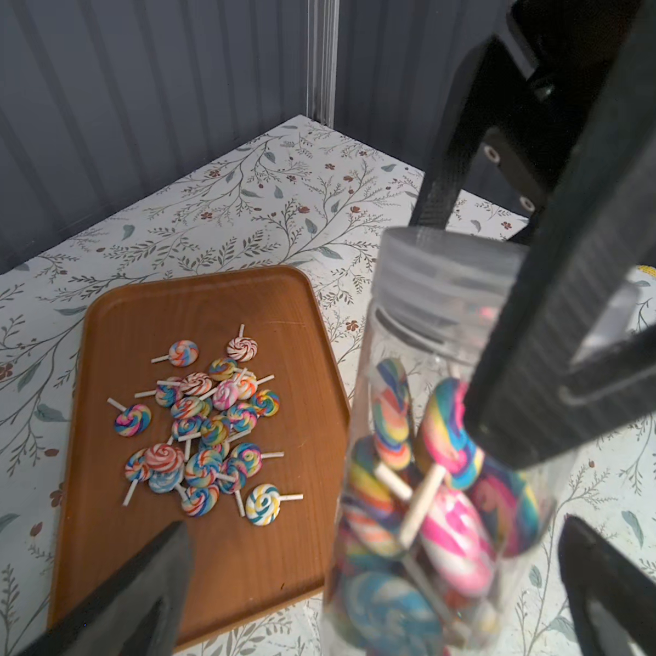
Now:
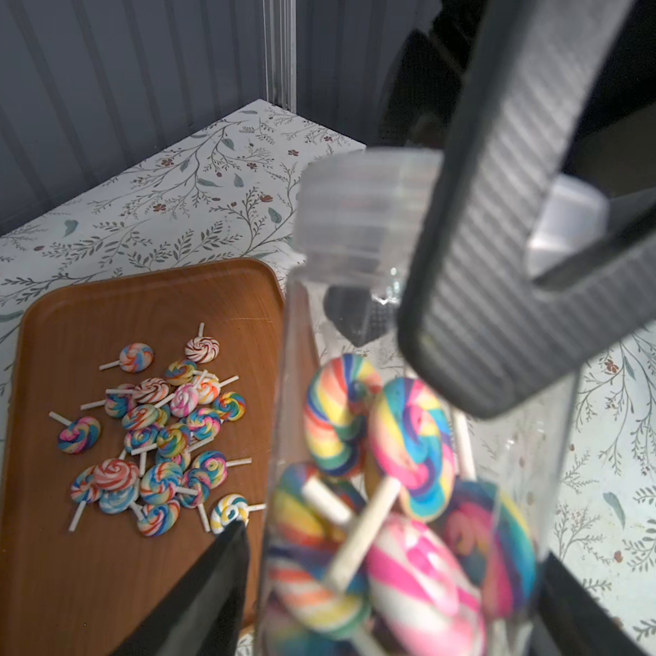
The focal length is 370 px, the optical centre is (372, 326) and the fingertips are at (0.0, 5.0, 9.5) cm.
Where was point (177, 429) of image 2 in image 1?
[219, 420]
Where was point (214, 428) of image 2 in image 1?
[251, 421]
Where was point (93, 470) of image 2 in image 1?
[145, 453]
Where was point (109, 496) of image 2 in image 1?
[158, 477]
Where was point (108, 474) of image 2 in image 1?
[158, 457]
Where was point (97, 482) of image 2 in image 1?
[148, 463]
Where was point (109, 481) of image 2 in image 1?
[159, 463]
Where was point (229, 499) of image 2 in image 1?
[263, 488]
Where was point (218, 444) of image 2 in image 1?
[254, 436]
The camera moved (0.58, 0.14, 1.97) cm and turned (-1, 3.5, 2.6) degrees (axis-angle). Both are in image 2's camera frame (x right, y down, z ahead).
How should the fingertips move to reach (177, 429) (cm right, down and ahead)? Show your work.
In image 1: (219, 420)
Lens distortion: small
With the camera's turn undone = (219, 420) rotated by (1, -3.5, -2.6) degrees = (197, 423)
Shift in x = 197 - 177 = 20 px
Pixels from centre = 197 - 372 = -175 px
Depth = (focal length · move right - pixels from centre · move ahead) / shift = (370 · 0.58 - (-175) · 1.97) / 20 = (214.6 - (-344.75)) / 20 = 559.35 / 20 = 28.0 cm
Right of the camera ≈ -14.7 cm
Down from the camera ≈ 7.3 cm
From the fingertips = (right, down, depth) - fingertips = (-14.7, 7.3, 28.0) - (0.0, 5.0, 9.5) = (-14.7, 2.3, 18.5) cm
Would the fingertips close on that exact spot? no
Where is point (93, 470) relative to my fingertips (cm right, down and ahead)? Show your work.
In image 1: (145, 453)
Lens distortion: small
With the camera's turn undone = (145, 453) rotated by (1, -3.5, -2.6) degrees = (120, 462)
Shift in x = 120 - 93 = 27 px
Pixels from centre = 120 - 372 = -252 px
Depth = (focal length · move right - pixels from centre · move ahead) / shift = (370 · 0.58 - (-252) · 1.97) / 27 = (214.6 - (-496.44)) / 27 = 711.04 / 27 = 26.3 cm
Right of the camera ≈ -19.9 cm
Down from the camera ≈ 9.6 cm
From the fingertips = (right, down, depth) - fingertips = (-19.9, 9.6, 26.3) - (0.0, 5.0, 9.5) = (-19.9, 4.6, 16.8) cm
Would the fingertips close on that exact spot? no
